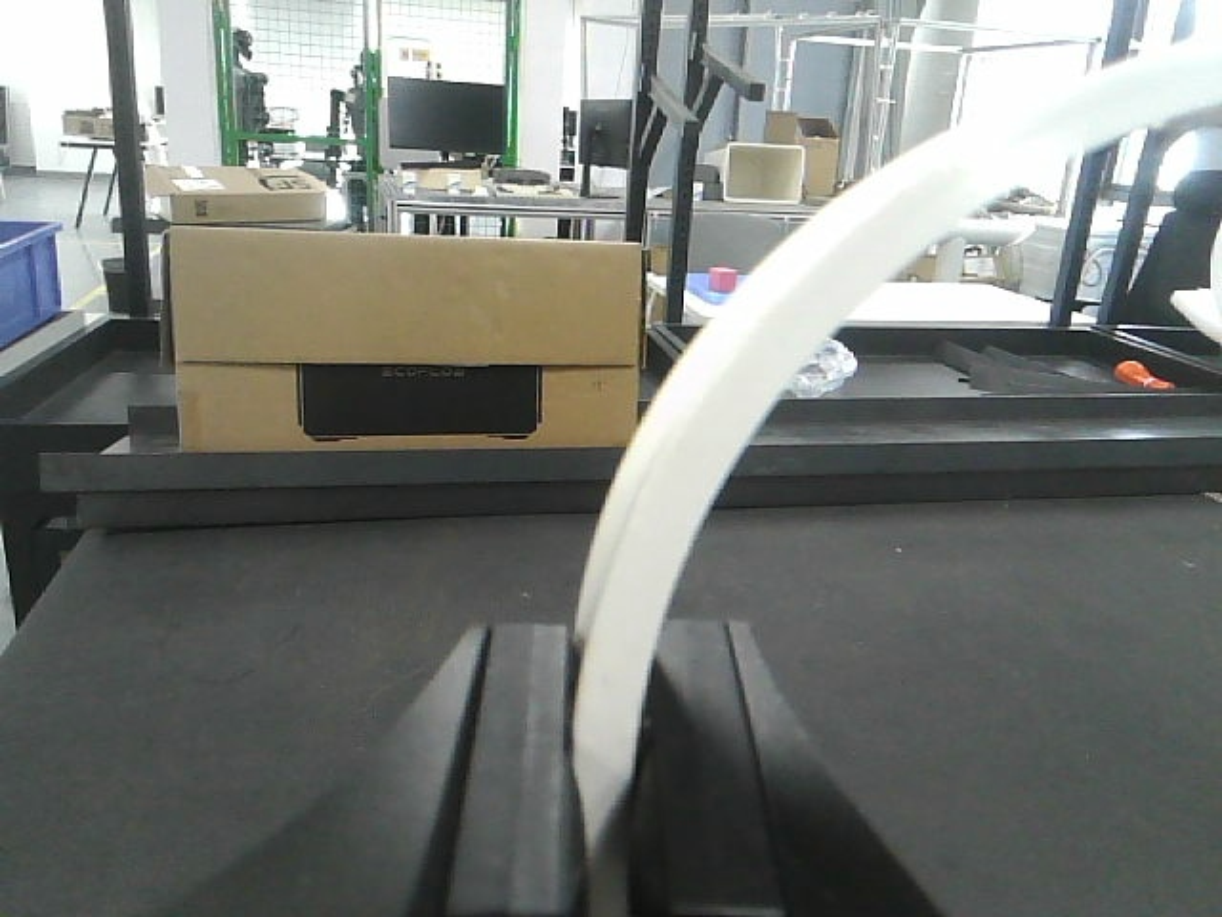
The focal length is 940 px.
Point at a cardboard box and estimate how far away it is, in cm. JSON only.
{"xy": [316, 339], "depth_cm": 90.4}
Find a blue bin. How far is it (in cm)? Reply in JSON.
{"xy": [31, 295], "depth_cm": 153.4}
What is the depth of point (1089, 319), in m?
2.04
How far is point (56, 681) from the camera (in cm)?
68.2
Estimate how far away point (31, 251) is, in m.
1.53
